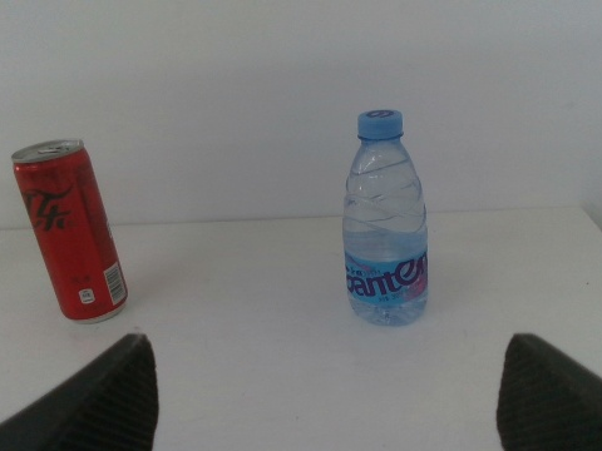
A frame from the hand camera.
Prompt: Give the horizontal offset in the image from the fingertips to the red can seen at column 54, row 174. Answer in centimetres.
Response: 18.9 cm left

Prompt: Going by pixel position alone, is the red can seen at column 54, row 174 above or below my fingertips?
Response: above

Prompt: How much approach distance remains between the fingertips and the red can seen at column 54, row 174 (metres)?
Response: around 0.308 m

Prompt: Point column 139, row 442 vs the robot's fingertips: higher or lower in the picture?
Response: lower

